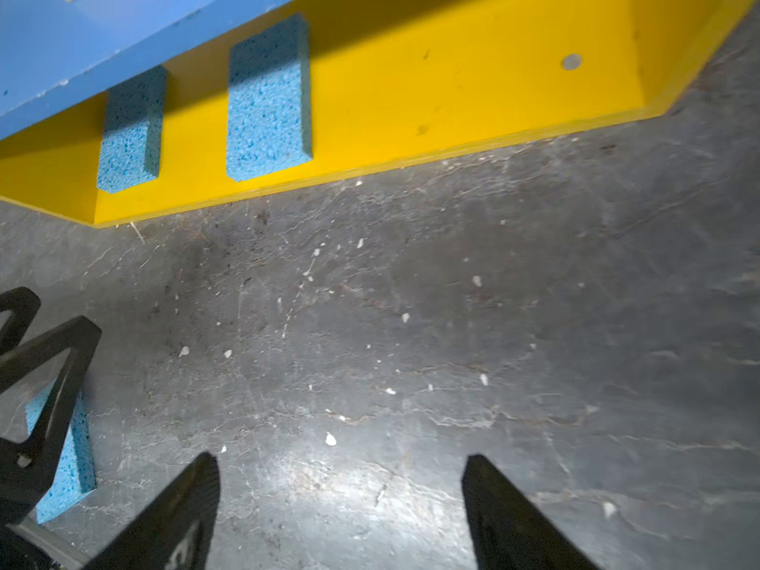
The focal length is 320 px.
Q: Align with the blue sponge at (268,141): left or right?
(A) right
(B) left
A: B
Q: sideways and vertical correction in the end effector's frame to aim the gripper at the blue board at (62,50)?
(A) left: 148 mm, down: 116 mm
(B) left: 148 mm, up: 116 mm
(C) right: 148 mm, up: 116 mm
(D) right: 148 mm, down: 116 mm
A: B
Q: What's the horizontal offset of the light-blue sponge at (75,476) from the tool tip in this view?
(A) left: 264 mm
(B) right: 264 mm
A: A
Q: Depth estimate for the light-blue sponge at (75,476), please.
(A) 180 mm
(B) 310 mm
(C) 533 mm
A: B
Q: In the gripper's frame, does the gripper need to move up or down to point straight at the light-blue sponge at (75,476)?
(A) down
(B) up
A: A
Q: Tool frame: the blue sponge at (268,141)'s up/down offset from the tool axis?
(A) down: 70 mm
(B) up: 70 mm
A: B
